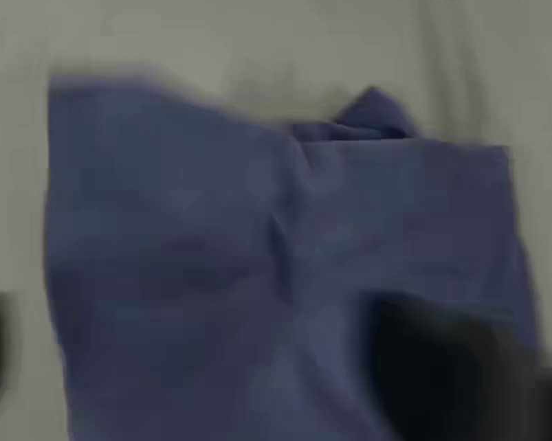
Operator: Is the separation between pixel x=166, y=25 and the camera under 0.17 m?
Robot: No.
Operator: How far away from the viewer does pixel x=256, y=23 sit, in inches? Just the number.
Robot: 8.7
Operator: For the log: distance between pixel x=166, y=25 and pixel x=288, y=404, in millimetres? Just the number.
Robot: 224
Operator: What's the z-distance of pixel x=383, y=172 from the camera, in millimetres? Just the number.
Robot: 204
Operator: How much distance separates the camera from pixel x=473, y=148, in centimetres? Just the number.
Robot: 22.6
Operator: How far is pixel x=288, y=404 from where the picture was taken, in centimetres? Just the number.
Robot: 18.5
